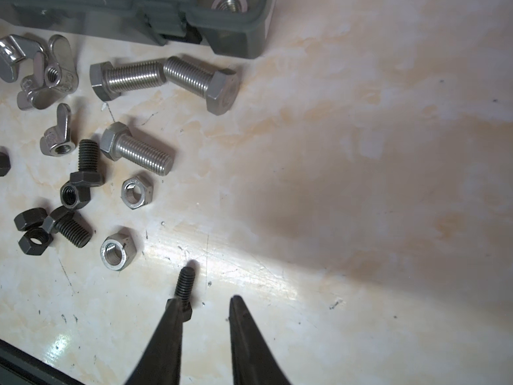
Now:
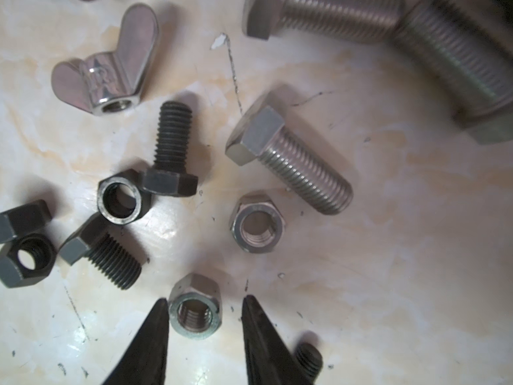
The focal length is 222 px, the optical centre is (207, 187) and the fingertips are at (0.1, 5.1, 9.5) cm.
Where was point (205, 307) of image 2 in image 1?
[119, 248]
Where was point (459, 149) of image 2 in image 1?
[228, 120]
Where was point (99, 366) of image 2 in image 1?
[82, 311]
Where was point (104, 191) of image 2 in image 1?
[63, 192]
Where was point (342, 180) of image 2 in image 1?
[159, 153]
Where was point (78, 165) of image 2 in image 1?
[56, 185]
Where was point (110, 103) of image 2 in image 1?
[57, 148]
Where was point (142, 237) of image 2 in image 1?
[91, 218]
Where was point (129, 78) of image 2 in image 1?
[62, 134]
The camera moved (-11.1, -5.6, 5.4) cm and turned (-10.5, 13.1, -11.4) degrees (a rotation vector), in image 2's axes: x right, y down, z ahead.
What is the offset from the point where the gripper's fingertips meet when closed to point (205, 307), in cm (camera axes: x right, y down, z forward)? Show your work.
Match in image 1: (119, 248)
Lens distortion: small
Without the rotation = (119, 248) rotated by (10.5, -13.1, 11.4) degrees = (49, 185)
Shift in x = 49 − 205 = -156 px
Pixels from centre = 49 − 207 = -158 px
Depth = (focal length × move right − pixels from centre × move ahead) / shift = (222 × (-11.1) − (-158) × 5.4) / (-156) = (-2464.2 − (-853.2)) / (-156) = -1611 / (-156) = 10.3 cm
Right of the camera ≈ -0.1 cm
Down from the camera ≈ 5.2 cm
Offset = (right, down, depth) − fingertips = (-0.1, 5.2, 10.3) − (0.1, 5.1, 9.5) = (-0.2, 0.1, 0.8) cm
If I closed now, would that point be between the fingertips? maybe
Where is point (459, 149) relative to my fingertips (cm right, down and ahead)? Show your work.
Match in image 1: (228, 120)
Lens distortion: small
Without the rotation = (228, 120) rotated by (10.5, -13.1, 11.4) degrees = (195, 74)
Shift in x = 195 − 459 = -264 px
Pixels from centre = 195 − 207 = -12 px
Depth = (focal length × move right − pixels from centre × move ahead) / shift = (222 × (-11.1) − (-12) × 5.4) / (-264) = (-2464.2 − (-64.8)) / (-264) = -2399.4 / (-264) = 9.1 cm
Right of the camera ≈ 10.4 cm
Down from the camera ≈ -1.4 cm
Offset = (right, down, depth) − fingertips = (10.4, -1.4, 9.1) − (0.1, 5.1, 9.5) = (10.3, -6.5, -0.4) cm
If I closed now, would that point be between the fingertips? no
